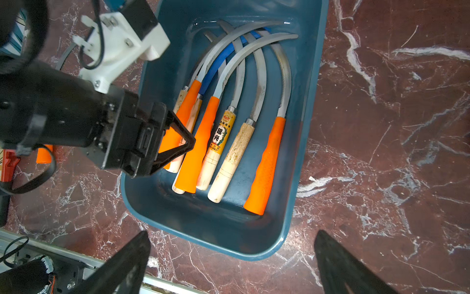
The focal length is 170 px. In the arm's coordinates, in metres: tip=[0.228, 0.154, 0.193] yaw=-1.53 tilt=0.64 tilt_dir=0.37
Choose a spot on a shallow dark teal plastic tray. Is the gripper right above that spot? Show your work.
Shallow dark teal plastic tray: pixel (142, 201)
Spot straight below the gripper: (257, 195)
Error right in the image ~ -0.178 m
Error up in the image ~ -0.011 m
Image right, in the arm's axes = (cos(yaw), sin(yaw)) = (cos(-1.53), sin(-1.53)) = (0.041, -0.999)
Image up, in the arm's axes = (-sin(yaw), cos(yaw)) = (0.999, 0.041)
Move = error right * image right + error up * image up = -0.178 * (0.041, -0.999) + (-0.011) * (0.999, 0.041) = (-0.018, 0.177) m
New position = tip + move = (0.228, 0.154) + (-0.018, 0.177) = (0.210, 0.331) m
Distance to move = sqrt((-0.018)**2 + 0.177**2) = 0.178 m
Lined up (within 0.02 m)? 0.178 >= 0.02, so no
